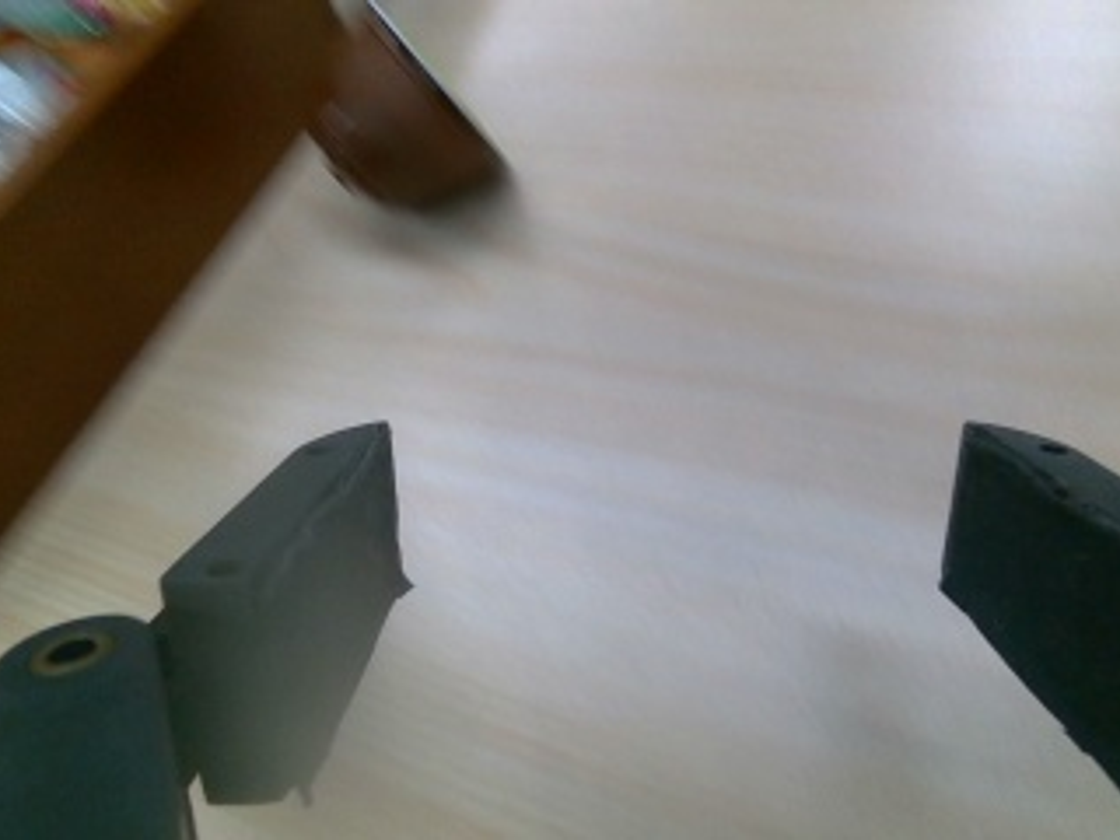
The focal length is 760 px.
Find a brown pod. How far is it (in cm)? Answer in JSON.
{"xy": [407, 148], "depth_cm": 18.7}
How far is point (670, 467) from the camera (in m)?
0.160
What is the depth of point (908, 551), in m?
0.146
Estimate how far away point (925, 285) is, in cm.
17.4
